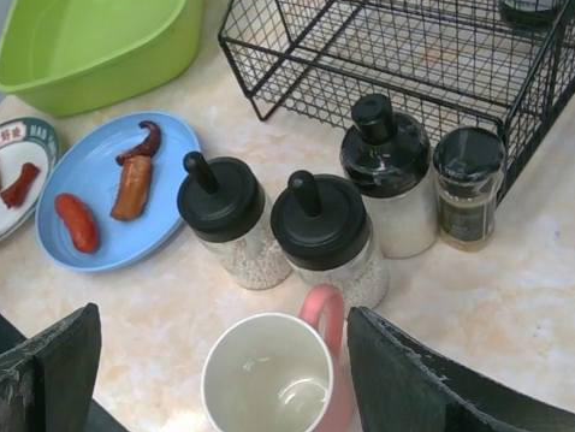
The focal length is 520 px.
**Sweeping a sheet leftward across the whole view, which ends up covered last: the black cap at pixel (320,217) or the black-lidded jar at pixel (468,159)?
A) the black-lidded jar
B) the black cap**
B

**Would the sausage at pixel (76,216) be on the right or left hand side of a person facing the camera head-on?
A) right
B) left**
A

**From the camera's perspective, should a hand pushing the black-lidded jar sideways away from the gripper start on its left or right side?
A) right
B) left**
B

**If a visual-servo error is the sausage's pixel position minus the pink mug's, does the x part of that error point left or right?
A) left
B) right**
A

**Were the black cap at pixel (320,217) moved across to the gripper's other side, would it appear left of the gripper in the image?
A) no
B) yes**
B

**If a background remover erased everything farther away than the nearer of the sausage and the black cap at pixel (320,217), would the sausage be erased?
A) yes
B) no**
A

